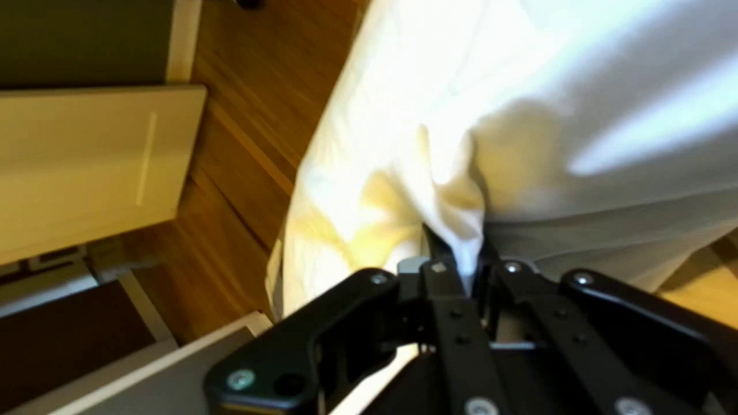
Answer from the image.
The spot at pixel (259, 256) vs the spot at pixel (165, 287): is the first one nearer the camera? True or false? true
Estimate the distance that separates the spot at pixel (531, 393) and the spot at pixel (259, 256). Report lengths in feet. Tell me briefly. About 6.1 feet, straight-line.
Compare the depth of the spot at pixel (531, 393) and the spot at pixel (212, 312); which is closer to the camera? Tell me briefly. the spot at pixel (531, 393)
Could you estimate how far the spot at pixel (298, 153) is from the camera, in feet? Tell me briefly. 5.0 feet from the camera.
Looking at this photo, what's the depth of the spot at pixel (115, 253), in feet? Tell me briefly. Approximately 9.9 feet.
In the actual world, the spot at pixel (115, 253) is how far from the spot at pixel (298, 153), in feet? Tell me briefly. ~7.3 feet
